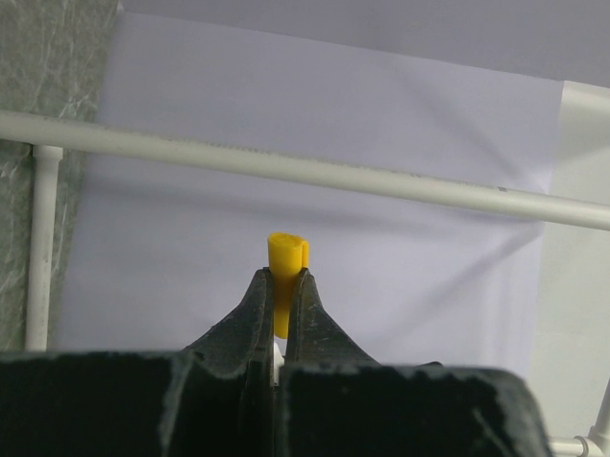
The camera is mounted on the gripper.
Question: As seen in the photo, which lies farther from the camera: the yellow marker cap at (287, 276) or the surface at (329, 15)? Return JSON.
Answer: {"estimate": "surface at (329, 15)"}

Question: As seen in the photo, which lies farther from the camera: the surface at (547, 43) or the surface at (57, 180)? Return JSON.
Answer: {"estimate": "surface at (547, 43)"}

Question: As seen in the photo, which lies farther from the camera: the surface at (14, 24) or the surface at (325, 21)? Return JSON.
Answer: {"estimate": "surface at (325, 21)"}

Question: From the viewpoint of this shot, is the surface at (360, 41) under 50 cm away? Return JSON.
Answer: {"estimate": false}

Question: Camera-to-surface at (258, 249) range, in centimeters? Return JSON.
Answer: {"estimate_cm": 75.4}

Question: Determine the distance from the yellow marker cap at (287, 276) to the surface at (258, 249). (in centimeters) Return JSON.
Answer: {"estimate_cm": 63.0}

